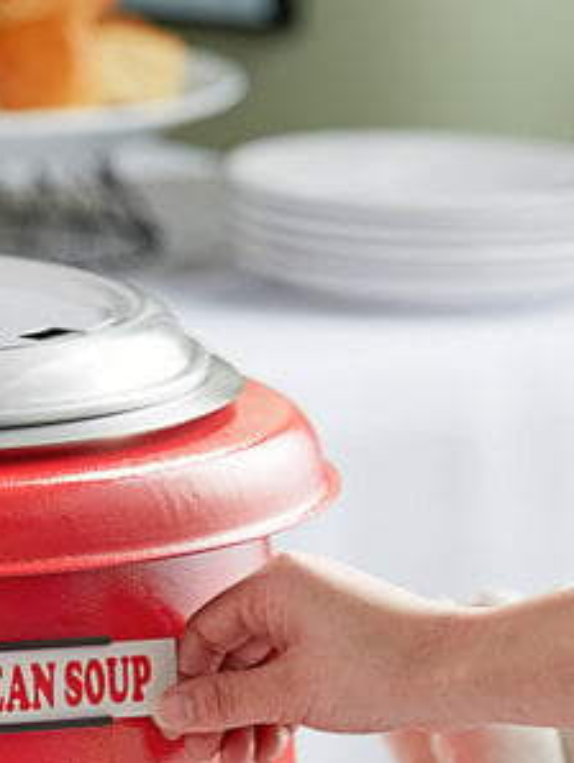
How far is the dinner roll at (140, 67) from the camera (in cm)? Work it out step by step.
Edges: (91, 61), (188, 61)
True span ≈ 8.0 cm
Apparent span = 188 − 91 = 97 px
Focal length ≈ 5010 px
Depth = focal length × true span / apparent span = 5010 × 8.0 / 97 = 413.2 cm
